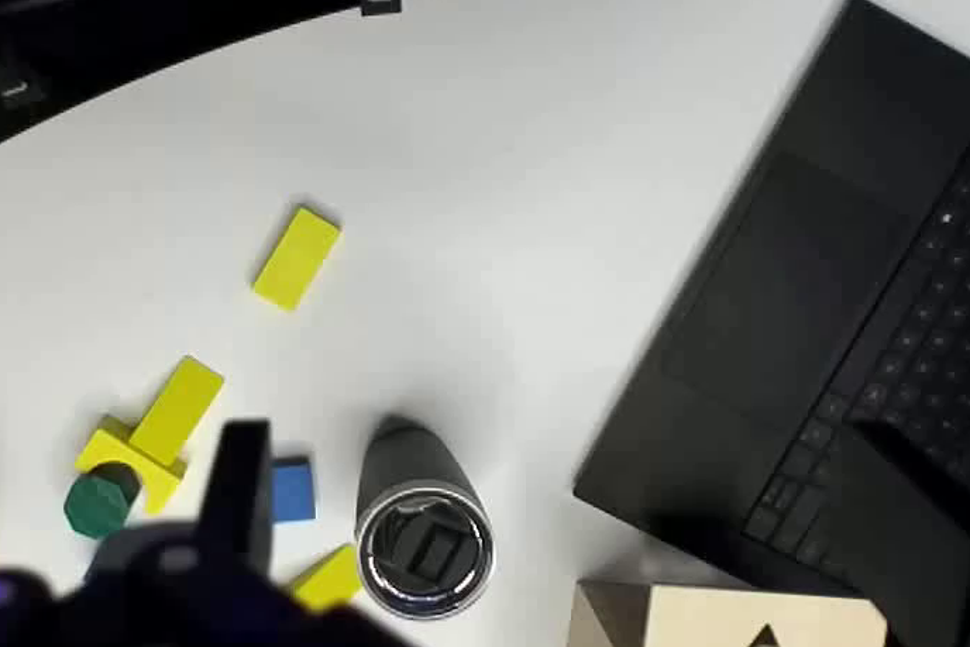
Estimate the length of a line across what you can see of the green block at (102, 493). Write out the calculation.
Actual span ~ 4.9 cm
Edges: (84, 537), (116, 462)
Apparent span = sqrt((116 - 84)**2 + (537 - 462)**2) = 82 px
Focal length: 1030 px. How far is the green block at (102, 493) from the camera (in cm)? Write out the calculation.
Depth = focal length * actual span / apparent span = 1030 * 4.9 / 82 = 61.5 cm
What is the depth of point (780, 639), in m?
0.592
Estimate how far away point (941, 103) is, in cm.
64.4
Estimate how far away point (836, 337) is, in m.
0.671
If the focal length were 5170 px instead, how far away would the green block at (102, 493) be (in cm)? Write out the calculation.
Depth = focal length * actual span / apparent span = 5170 * 4.9 / 82 = 308.9 cm
